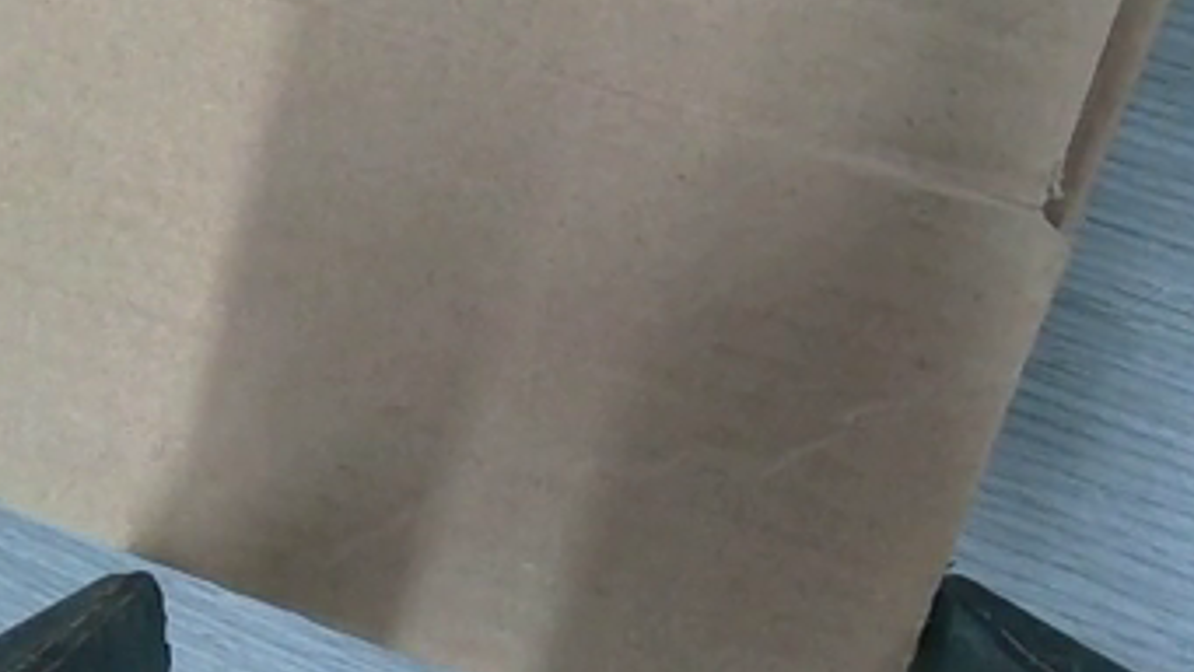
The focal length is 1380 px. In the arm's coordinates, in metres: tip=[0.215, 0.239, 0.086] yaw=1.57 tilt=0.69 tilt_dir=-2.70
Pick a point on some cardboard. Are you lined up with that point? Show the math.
Cardboard: pixel (414, 99)
Spot straight below the gripper: (521, 593)
Gap right in the picture ≈ -0.006 m
Gap up in the picture ≈ 0.052 m
Picture right, in the arm's axes = (cos(yaw), sin(yaw)) = (cos(1.57), sin(1.57)) = (0.001, 1.000)
Picture up, in the arm's axes = (-sin(yaw), cos(yaw)) = (-1.000, 0.001)
Move = gap right * picture right + gap up * picture up = -0.006 * (0.001, 1.000) + 0.052 * (-1.000, 0.001) = (-0.052, -0.006) m
Target = tip + move = (0.215, 0.239) + (-0.052, -0.006) = (0.163, 0.233) m
Length of the move = sqrt((-0.052)^2 + (-0.006)^2) = 0.052 m
Lined up (within 0.02 m)? 0.052 >= 0.02, so no
